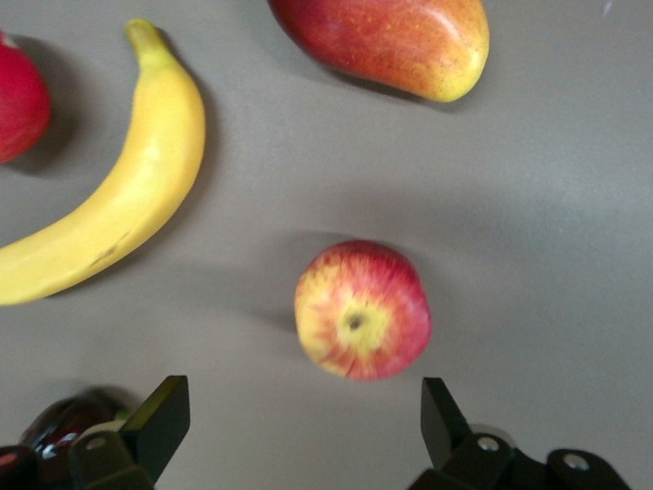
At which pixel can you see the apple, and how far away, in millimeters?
[363,308], 192 millimeters

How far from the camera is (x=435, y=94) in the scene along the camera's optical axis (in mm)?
197

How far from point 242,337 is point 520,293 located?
0.18m

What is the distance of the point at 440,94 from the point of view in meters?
0.20

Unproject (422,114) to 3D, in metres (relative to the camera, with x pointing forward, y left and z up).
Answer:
(0.230, -0.054, 0.078)

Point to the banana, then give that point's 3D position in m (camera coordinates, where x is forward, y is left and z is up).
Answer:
(123, 194), at (0.209, 0.109, 0.029)

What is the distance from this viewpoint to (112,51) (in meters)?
0.23

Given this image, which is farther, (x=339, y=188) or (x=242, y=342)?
(x=242, y=342)

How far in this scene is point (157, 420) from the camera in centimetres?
12.4

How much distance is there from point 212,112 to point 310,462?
0.24m

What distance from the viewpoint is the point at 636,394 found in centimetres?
25.9

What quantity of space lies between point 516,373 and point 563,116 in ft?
0.53

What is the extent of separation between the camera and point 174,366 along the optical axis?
267 mm

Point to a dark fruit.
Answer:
[56,433]

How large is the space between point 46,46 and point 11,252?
12.2 cm

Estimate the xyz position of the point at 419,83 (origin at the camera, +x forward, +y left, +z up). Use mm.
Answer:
(193, -44, 81)

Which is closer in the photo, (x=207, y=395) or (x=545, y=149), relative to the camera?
(x=545, y=149)

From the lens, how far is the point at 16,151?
21.4cm

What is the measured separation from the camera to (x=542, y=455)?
0.886 ft

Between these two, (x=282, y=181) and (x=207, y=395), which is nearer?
(x=282, y=181)
